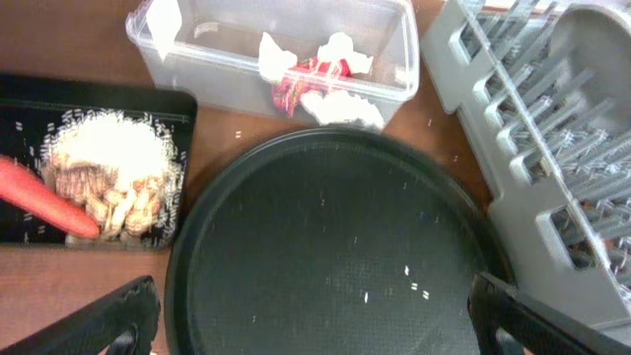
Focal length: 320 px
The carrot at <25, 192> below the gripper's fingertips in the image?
no

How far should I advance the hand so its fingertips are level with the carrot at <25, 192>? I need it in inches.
about 6.9 in

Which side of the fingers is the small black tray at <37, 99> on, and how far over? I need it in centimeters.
left 31.1 cm

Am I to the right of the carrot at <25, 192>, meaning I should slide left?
yes

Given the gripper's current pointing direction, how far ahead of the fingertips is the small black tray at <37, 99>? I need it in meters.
about 0.286 m

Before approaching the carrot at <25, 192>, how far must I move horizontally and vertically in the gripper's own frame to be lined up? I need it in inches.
left 10.2 in / down 2.5 in

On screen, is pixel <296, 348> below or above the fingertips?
below

